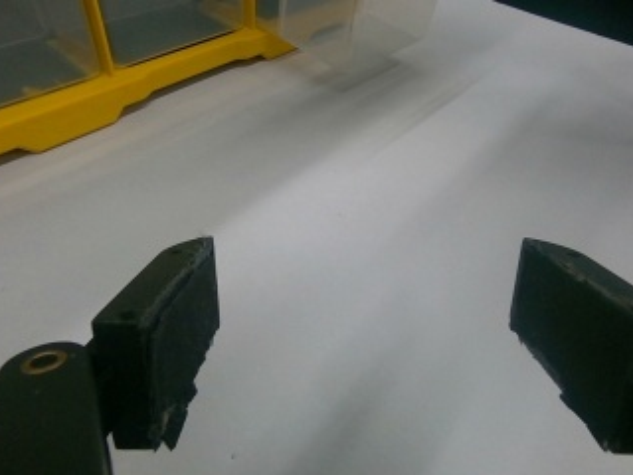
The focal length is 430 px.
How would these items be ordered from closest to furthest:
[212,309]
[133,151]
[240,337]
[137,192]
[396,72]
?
[212,309] → [240,337] → [137,192] → [133,151] → [396,72]

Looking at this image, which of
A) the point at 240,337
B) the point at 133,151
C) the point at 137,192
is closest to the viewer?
the point at 240,337

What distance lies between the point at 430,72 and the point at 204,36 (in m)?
0.193

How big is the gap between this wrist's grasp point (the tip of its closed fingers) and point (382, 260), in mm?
119

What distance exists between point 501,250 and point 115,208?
0.709 feet

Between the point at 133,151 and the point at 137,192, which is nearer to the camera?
the point at 137,192

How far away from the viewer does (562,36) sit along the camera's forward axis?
1.546ft

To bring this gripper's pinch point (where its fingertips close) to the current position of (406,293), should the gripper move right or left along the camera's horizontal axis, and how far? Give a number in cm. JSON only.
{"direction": "right", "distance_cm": 3.3}

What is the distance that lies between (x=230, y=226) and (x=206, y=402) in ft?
0.312

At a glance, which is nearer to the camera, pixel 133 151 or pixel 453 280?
pixel 453 280

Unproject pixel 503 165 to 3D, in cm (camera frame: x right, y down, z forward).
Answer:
(13.2, -5.1, 29.8)

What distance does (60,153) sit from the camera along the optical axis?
0.850 ft

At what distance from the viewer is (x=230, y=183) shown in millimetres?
257

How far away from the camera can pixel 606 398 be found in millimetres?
70

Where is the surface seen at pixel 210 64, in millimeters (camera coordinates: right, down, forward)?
(-79, -129, 322)

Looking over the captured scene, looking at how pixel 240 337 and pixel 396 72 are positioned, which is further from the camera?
pixel 396 72

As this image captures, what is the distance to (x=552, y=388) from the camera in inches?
7.48

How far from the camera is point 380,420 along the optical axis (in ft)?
0.569

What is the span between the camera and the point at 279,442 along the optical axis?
16.4 centimetres

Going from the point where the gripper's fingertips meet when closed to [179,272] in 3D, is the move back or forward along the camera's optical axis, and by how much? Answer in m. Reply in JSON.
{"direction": "back", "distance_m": 0.031}

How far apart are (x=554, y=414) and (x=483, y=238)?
0.101 meters

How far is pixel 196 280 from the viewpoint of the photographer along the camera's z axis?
0.085 meters

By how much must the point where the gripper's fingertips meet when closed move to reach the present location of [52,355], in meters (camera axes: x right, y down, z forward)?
(-0.054, 0.011, -0.046)

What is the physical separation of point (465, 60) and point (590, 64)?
0.142 metres

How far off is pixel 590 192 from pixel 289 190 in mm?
206

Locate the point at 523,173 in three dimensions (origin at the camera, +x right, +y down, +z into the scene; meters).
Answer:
(0.144, -0.045, 0.295)

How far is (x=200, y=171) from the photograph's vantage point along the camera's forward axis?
26.2cm
